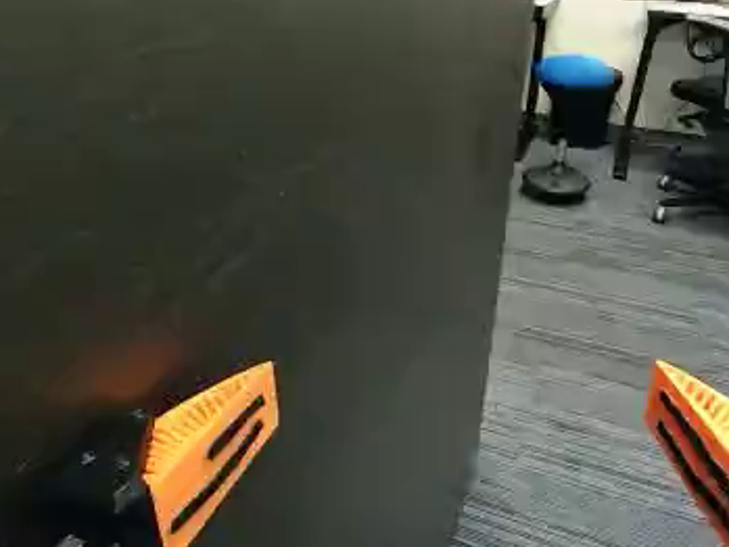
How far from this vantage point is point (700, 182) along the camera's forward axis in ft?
7.066

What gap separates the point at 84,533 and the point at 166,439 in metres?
0.031

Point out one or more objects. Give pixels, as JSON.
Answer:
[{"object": "open door", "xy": [182, 55]}]

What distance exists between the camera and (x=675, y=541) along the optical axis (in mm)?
919

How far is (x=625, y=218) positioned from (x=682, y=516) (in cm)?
137.7

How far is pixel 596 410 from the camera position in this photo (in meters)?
1.204

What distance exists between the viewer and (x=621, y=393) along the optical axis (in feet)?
4.068

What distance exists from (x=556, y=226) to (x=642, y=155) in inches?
42.99

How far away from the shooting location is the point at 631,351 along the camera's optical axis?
136.1 cm

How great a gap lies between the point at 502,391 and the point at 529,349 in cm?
19.0

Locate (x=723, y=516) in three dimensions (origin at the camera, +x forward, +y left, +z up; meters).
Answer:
(0.119, -0.096, -0.065)

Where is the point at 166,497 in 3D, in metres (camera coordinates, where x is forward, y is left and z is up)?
(0.135, 0.049, -0.056)

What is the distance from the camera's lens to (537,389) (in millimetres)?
1278

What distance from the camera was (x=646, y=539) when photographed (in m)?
0.931

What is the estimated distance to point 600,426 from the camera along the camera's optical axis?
3.812 ft
